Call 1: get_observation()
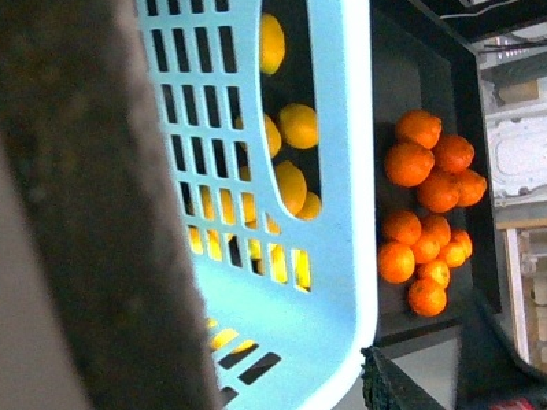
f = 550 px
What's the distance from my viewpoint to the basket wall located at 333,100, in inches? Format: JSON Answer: {"estimate_in": 9.5}
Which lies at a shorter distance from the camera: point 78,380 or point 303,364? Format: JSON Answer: {"estimate": "point 78,380"}
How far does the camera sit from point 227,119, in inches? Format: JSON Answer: {"estimate_in": 11.0}
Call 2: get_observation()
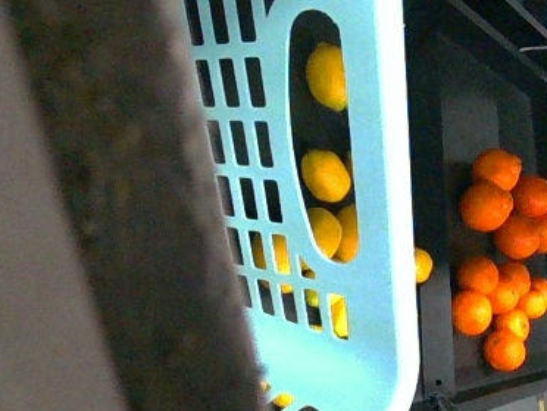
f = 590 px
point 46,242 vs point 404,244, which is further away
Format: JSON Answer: {"estimate": "point 404,244"}
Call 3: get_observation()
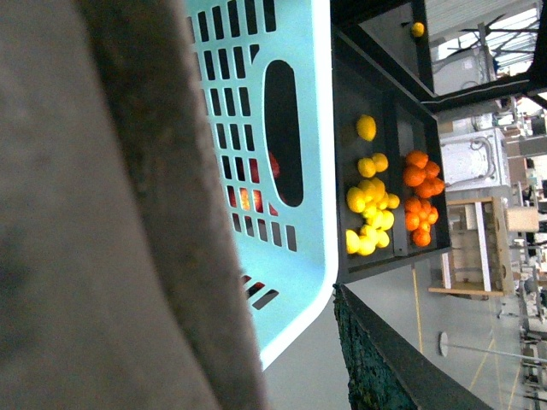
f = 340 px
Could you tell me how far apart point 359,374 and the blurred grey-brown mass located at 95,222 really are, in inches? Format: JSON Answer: {"estimate_in": 2.6}
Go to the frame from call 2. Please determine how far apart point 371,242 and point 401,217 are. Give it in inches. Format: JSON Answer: {"estimate_in": 0.6}
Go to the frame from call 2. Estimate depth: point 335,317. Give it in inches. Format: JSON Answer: {"estimate_in": 10.5}
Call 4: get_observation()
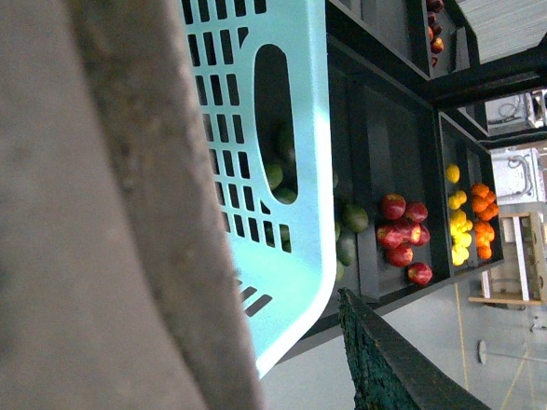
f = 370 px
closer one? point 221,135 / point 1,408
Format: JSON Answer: {"estimate": "point 1,408"}
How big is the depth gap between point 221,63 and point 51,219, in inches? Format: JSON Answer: {"estimate_in": 6.1}
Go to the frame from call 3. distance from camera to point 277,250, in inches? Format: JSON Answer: {"estimate_in": 11.1}
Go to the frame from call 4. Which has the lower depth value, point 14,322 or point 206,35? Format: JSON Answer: {"estimate": "point 14,322"}
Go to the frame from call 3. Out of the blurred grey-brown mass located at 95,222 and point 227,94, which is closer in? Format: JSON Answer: {"estimate": "blurred grey-brown mass located at 95,222"}
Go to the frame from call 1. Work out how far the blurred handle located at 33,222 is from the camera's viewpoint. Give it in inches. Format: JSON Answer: {"estimate_in": 2.7}
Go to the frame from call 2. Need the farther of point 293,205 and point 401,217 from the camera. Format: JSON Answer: {"estimate": "point 293,205"}
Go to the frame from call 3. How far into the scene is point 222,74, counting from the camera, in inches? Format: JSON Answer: {"estimate_in": 10.5}
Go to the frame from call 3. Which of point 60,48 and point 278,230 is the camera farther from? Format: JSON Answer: {"estimate": "point 278,230"}
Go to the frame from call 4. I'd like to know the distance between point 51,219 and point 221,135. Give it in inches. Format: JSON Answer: {"estimate_in": 7.6}
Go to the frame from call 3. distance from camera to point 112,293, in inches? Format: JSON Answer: {"estimate_in": 2.4}
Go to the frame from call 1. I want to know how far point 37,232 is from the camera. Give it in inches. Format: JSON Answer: {"estimate_in": 2.7}
